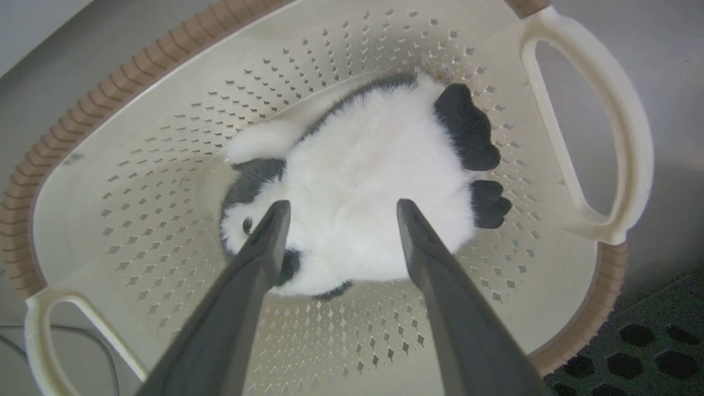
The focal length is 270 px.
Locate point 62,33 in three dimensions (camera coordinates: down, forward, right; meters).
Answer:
(-0.161, 0.254, -0.290)

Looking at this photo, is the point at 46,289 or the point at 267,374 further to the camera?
the point at 267,374

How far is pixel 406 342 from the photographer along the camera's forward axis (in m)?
0.203

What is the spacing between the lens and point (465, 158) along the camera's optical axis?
16.3 cm

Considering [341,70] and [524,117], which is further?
[341,70]

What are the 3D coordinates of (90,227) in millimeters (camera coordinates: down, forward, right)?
(24, 173, -171)

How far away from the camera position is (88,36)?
25.8 centimetres

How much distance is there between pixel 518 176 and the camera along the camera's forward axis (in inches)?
6.80

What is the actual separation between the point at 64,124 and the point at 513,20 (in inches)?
8.77

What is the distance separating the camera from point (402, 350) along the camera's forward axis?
0.655ft

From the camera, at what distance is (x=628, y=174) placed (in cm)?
10.8

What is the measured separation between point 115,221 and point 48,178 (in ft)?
0.188

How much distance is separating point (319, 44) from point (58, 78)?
1.013ft

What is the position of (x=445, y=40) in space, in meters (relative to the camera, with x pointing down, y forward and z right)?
(-0.091, 0.160, 0.058)

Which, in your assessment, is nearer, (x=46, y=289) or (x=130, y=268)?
(x=46, y=289)

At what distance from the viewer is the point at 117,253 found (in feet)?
0.619

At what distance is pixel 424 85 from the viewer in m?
0.165

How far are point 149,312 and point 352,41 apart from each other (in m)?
0.239

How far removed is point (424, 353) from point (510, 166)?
0.142m

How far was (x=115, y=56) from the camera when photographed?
0.263 m

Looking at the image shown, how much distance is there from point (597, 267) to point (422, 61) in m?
0.164
